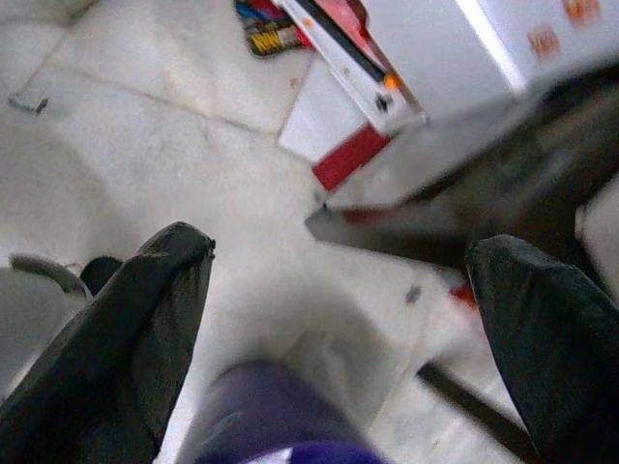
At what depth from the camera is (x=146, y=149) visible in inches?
23.81

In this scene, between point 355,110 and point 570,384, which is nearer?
point 570,384

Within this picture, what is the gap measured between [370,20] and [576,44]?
8.23 inches

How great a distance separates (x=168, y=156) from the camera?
61.3 centimetres

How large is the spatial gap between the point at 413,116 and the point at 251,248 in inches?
12.71

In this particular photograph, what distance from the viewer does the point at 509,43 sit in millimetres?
327

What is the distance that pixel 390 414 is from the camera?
772 millimetres

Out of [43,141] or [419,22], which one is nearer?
[419,22]

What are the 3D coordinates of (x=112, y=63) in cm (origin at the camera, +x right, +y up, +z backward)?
(-28.8, 24.6, -58.2)

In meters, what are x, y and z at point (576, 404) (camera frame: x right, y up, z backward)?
(0.045, -0.029, -0.066)

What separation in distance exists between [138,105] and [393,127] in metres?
0.385

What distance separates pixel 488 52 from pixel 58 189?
0.585 m

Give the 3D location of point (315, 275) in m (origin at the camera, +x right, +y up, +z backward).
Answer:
(0.015, -0.080, -0.688)

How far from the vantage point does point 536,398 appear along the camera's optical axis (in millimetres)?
76

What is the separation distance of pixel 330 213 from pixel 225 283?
0.214m

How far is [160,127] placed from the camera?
1.990 ft

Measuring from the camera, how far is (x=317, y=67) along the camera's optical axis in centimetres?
66.1

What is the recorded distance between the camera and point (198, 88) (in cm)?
61.5

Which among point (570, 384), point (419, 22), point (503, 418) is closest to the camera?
point (570, 384)

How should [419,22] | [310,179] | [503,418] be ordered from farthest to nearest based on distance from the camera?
[310,179] > [503,418] > [419,22]

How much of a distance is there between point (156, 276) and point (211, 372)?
2.082 ft

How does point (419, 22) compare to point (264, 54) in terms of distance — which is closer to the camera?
point (419, 22)

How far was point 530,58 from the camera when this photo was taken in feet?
1.062
